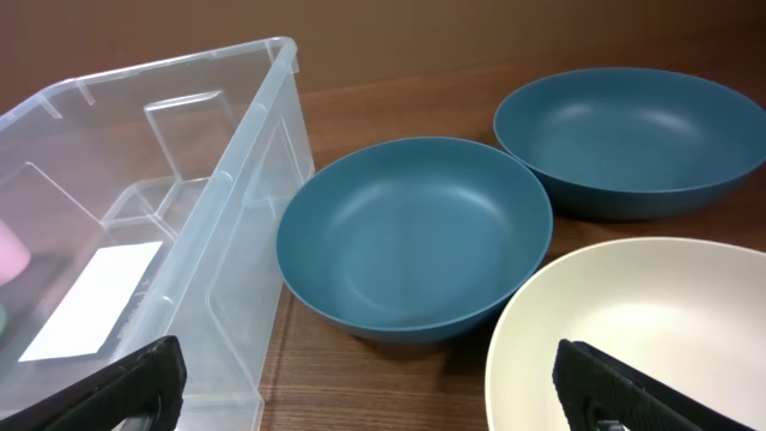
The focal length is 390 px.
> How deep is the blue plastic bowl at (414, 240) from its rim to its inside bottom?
5.0 cm
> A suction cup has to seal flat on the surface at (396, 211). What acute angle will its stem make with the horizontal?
74°
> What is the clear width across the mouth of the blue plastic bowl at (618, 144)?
19.1 cm
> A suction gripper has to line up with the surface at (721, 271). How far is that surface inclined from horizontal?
68°
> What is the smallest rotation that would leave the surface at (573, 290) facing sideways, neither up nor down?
28°
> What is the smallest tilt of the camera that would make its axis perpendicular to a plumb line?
41°
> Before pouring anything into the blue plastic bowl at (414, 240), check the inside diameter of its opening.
18.8 cm
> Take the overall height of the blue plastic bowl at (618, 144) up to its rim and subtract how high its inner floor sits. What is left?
4.5 cm
